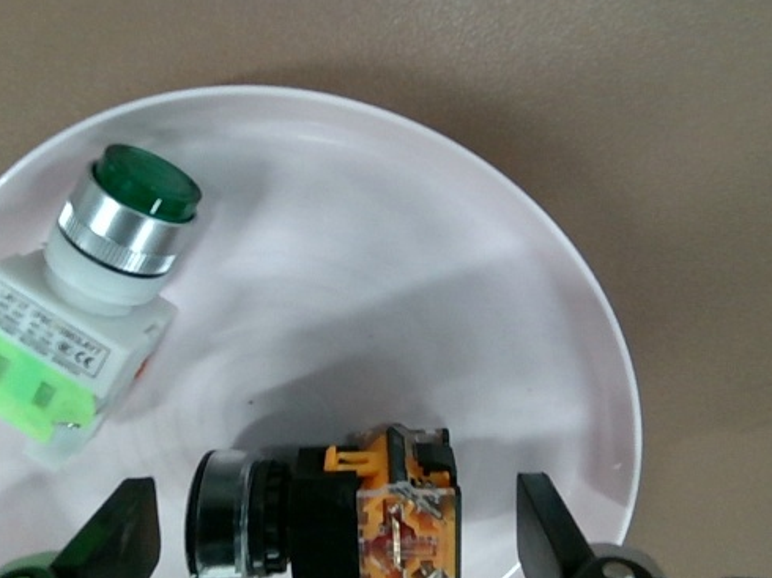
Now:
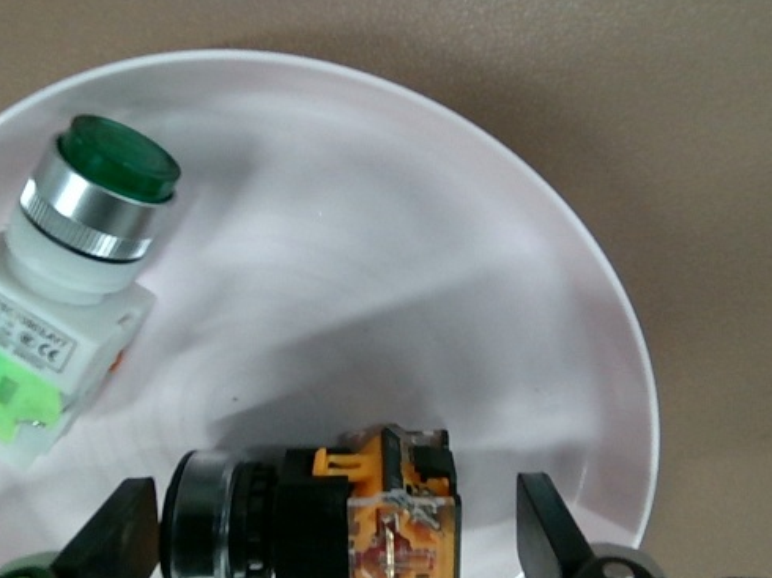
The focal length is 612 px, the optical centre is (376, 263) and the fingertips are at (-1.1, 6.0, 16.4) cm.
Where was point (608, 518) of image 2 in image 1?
[597, 505]
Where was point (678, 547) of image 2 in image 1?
[666, 536]
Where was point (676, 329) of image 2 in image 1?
[657, 332]
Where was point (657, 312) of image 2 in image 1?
[639, 316]
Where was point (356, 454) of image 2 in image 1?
[364, 451]
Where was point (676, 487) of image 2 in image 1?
[660, 479]
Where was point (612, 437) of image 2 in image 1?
[598, 430]
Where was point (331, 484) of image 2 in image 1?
[340, 479]
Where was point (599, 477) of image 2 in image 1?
[588, 468]
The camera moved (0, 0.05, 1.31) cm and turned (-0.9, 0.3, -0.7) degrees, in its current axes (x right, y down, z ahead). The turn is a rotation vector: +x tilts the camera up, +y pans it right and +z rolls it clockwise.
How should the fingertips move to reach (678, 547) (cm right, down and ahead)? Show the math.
Match in image 1: (666, 536)
Lens distortion: small
Corrected for the turn = (666, 536) rotated by (0.9, -0.3, 0.7) degrees = (657, 527)
Parallax in x = 657 − 678 = -21 px
Pixels from centre = 657 − 376 = 281 px
Depth = (focal length × move right − pixels from centre × move ahead) ÷ parallax = (612 × 0 − 281 × 1.31) ÷ (-21) = (0 − 368.11) ÷ (-21) = -368.11 ÷ (-21) = 17.5 cm
Right of the camera = (x − centre x) × depth ÷ focal length = (678 − 376) × 17.5 ÷ 612 = 8.6 cm
Down from the camera = (y − centre y) × depth ÷ focal length = (547 − 263) × 17.5 ÷ 612 = 8.1 cm
Offset = (right, down, depth) − fingertips = (8.6, 8.1, 17.5) − (-1.1, 6.0, 16.4) = (9.7, 2.1, 1.1) cm
Between the fingers? no
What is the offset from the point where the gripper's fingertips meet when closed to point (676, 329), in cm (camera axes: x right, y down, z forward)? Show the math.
Match in image 1: (657, 332)
Lens distortion: small
Corrected for the turn = (657, 332) rotated by (0.9, -0.3, 0.7) degrees = (652, 326)
Parallax in x = 652 − 676 = -24 px
Pixels from centre = 652 − 376 = 276 px
Depth = (focal length × move right − pixels from centre × move ahead) ÷ parallax = (612 × 0 − 276 × 1.31) ÷ (-24) = (0 − 361.56) ÷ (-24) = -361.56 ÷ (-24) = 15.1 cm
Right of the camera = (x − centre x) × depth ÷ focal length = (676 − 376) × 15.1 ÷ 612 = 7.4 cm
Down from the camera = (y − centre y) × depth ÷ focal length = (329 − 263) × 15.1 ÷ 612 = 1.6 cm
Offset = (right, down, depth) − fingertips = (7.4, 1.6, 15.1) − (-1.1, 6.0, 16.4) = (8.5, -4.4, -1.3) cm
Between the fingers? no
